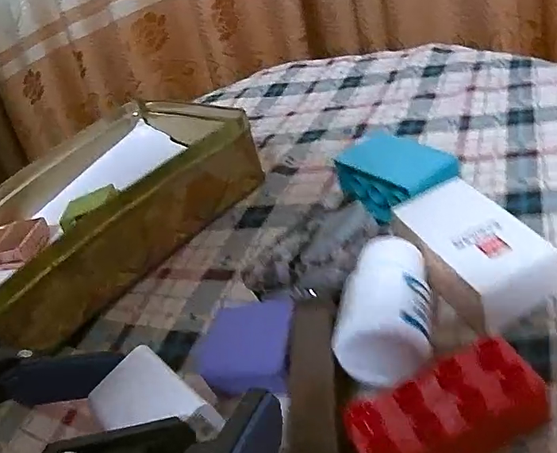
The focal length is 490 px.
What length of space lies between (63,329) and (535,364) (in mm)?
247

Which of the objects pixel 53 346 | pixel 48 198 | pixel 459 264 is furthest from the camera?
pixel 48 198

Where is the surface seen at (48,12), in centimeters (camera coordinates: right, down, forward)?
(-54.9, -47.0, 93.5)

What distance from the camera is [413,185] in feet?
0.758

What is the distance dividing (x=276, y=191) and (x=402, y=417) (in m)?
0.210

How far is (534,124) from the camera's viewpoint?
0.964 feet

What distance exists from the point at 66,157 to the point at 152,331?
253 mm

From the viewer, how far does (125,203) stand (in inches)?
10.90

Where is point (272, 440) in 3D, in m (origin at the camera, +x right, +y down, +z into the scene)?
(-0.003, 0.049, 0.107)

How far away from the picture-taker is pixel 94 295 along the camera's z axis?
274 millimetres

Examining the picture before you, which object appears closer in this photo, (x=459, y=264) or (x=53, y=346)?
(x=459, y=264)

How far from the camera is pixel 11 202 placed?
1.315 feet

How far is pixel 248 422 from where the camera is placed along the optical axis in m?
0.100

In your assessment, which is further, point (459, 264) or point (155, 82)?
point (155, 82)

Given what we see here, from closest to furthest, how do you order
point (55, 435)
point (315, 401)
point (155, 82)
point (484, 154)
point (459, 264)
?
point (315, 401), point (459, 264), point (55, 435), point (484, 154), point (155, 82)

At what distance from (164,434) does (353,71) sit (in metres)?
0.411

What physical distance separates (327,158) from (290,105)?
0.138 m

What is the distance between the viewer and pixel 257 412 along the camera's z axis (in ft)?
0.343

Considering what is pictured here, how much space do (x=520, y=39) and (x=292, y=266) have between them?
51.8 centimetres

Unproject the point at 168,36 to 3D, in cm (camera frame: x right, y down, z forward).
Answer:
(-22.3, -34.8, 85.5)

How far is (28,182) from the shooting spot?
1.343 ft

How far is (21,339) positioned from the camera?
0.244m

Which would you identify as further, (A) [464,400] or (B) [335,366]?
(B) [335,366]
